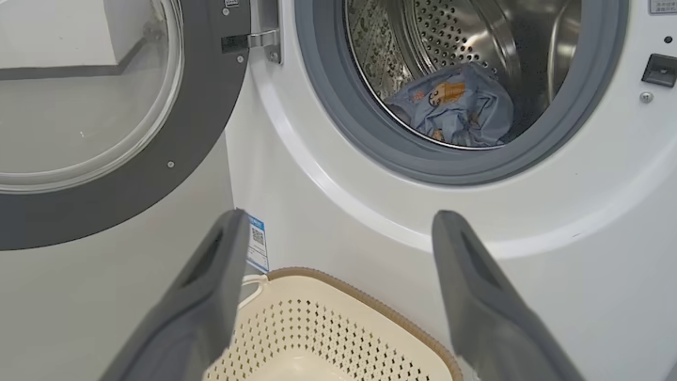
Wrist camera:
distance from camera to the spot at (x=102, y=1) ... 37 cm
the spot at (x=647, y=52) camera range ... 31 cm
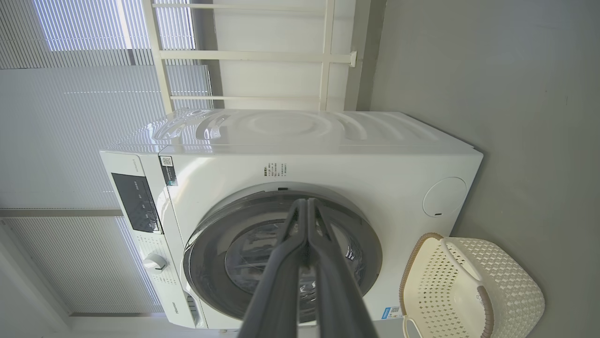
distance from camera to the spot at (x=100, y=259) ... 148 cm
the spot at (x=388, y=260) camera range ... 59 cm
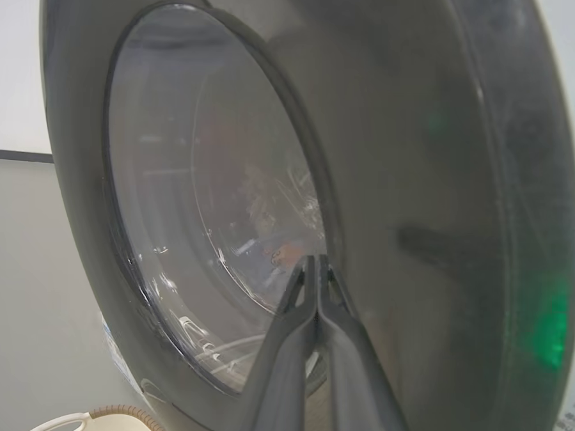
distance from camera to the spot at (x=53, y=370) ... 57 cm
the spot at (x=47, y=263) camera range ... 81 cm
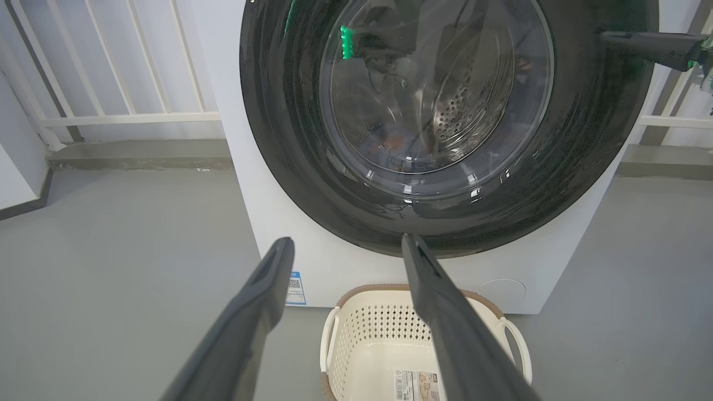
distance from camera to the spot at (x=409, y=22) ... 31 cm
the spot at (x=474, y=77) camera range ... 34 cm
